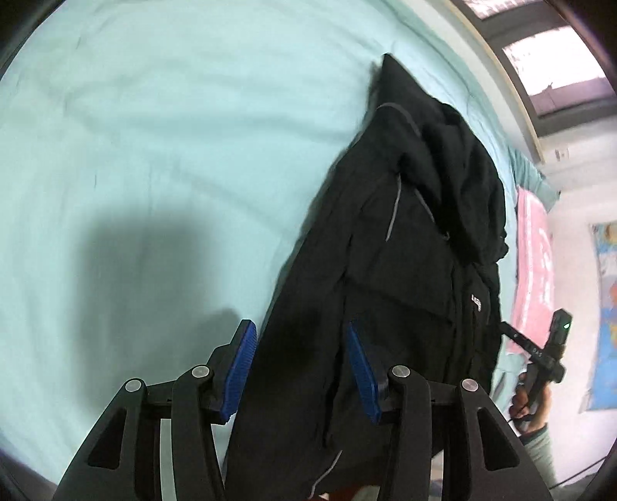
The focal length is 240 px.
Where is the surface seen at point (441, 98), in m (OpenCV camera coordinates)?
(0.342, -0.418, 0.420)

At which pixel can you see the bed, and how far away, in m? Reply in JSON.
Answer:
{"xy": [135, 154], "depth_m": 0.129}

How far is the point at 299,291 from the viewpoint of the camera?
0.179m

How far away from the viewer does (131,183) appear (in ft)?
0.420

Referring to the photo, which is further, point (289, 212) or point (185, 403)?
point (289, 212)

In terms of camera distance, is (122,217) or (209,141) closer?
(122,217)

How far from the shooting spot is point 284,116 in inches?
7.72

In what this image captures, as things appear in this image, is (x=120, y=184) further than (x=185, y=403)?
Yes

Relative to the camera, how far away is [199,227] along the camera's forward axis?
15.6 cm

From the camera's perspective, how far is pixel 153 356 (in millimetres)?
132

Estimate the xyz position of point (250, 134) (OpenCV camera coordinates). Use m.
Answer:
(-0.047, -0.111, 0.179)

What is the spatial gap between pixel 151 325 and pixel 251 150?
0.511 feet

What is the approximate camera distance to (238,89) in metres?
0.173

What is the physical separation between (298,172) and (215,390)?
0.608ft

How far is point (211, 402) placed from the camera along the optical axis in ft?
0.214

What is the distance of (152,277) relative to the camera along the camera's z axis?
0.137 meters

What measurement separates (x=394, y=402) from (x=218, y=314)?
13.0 centimetres

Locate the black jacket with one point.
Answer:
(405, 270)

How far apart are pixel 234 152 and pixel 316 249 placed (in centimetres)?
10.4
